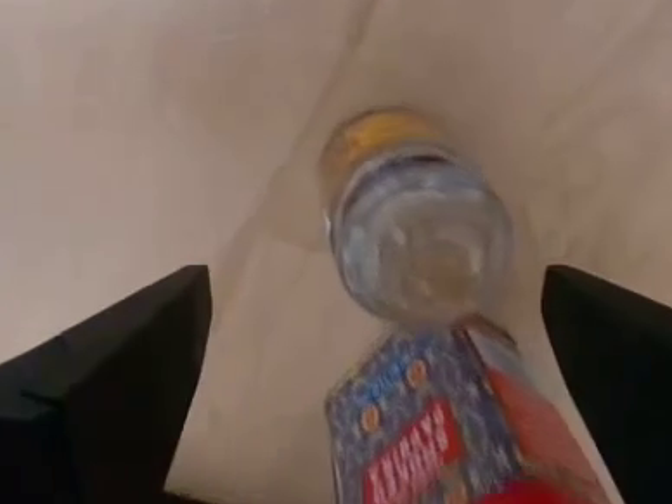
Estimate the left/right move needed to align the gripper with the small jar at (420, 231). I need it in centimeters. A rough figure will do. 1 cm to the right, approximately.
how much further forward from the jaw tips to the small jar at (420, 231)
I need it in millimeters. 13 mm more.
